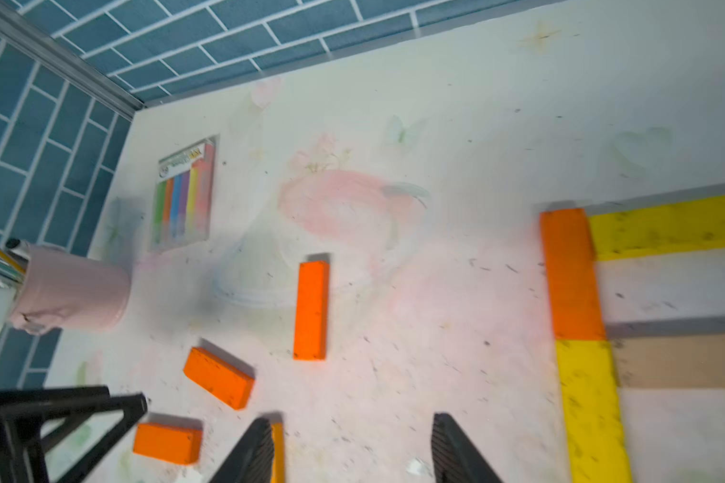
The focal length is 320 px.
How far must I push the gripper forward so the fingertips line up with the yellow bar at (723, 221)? about 0.130 m
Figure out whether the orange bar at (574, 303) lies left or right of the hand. right
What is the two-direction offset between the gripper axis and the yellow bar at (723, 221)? 0.241 m to the right, 0.009 m up
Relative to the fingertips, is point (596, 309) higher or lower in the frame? higher
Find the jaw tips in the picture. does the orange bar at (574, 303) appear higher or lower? higher
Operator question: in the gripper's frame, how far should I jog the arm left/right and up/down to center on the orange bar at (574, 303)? 0.160 m to the right, 0.048 m down
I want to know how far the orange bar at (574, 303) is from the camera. about 0.227 m
